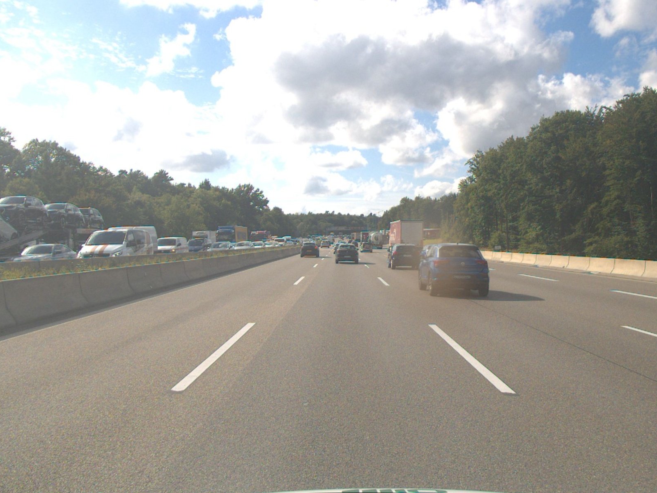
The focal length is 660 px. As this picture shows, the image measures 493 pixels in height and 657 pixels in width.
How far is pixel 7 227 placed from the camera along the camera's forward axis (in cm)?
3365

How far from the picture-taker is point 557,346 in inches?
390

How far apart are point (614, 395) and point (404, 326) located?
5.85 m

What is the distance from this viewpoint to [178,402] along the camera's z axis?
650cm

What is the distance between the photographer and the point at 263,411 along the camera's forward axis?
6.19 metres

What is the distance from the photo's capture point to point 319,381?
7.46 m

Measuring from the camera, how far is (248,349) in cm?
978

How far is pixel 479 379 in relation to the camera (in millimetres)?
7499

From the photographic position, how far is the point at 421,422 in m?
5.74

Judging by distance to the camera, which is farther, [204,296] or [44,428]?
[204,296]

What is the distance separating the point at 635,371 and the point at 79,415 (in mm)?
6284

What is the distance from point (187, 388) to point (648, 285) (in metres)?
22.1

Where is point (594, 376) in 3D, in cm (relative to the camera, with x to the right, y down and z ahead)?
(315, 146, 773)

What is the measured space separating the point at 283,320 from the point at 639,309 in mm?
8753

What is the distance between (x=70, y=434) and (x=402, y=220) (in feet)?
218

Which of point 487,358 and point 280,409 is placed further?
point 487,358

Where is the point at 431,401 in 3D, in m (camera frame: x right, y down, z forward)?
(1.01, 1.44, 6.45)

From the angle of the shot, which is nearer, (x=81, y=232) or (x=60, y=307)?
(x=60, y=307)

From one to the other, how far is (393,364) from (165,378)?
2848 millimetres

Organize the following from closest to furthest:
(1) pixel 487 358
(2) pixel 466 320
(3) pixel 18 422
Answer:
(3) pixel 18 422
(1) pixel 487 358
(2) pixel 466 320

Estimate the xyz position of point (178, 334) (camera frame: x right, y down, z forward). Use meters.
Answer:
(-2.54, 1.42, 11.37)

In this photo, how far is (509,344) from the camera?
33.5 ft

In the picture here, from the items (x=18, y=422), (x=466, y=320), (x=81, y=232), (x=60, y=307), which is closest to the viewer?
(x=18, y=422)
